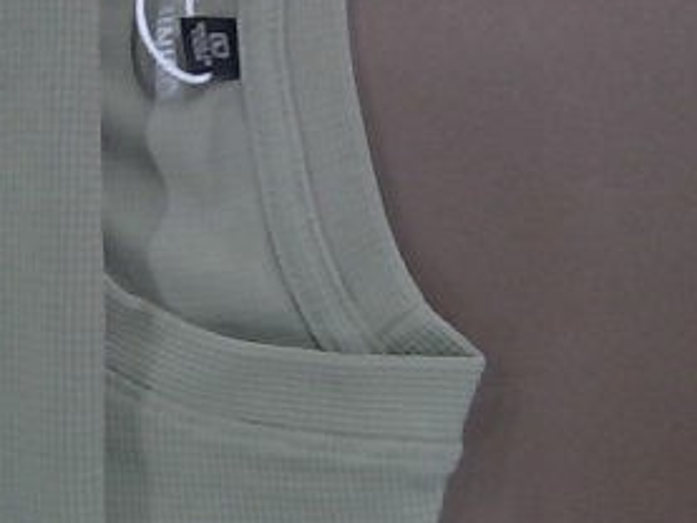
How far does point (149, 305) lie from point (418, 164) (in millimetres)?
71

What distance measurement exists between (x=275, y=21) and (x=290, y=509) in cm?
11.2

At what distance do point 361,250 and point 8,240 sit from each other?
81 millimetres

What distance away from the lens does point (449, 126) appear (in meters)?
0.276

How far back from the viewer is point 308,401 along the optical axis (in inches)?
10.55

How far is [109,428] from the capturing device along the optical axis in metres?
0.264

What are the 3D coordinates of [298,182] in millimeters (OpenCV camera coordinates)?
(-12, -18, 270)

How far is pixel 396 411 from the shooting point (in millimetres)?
270

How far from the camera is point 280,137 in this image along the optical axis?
270 millimetres

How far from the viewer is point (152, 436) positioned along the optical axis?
0.265 meters

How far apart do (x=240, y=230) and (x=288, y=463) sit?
5.4cm

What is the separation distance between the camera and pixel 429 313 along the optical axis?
27.3cm

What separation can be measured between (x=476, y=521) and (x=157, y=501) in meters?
0.072

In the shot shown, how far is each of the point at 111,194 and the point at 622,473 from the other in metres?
0.132

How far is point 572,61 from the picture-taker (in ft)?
0.913

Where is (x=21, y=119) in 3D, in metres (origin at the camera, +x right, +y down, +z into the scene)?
(-0.076, -0.033, 0.263)

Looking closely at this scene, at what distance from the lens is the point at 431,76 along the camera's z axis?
10.85 inches

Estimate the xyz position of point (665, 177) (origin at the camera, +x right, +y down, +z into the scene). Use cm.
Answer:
(7.2, -2.0, 28.0)
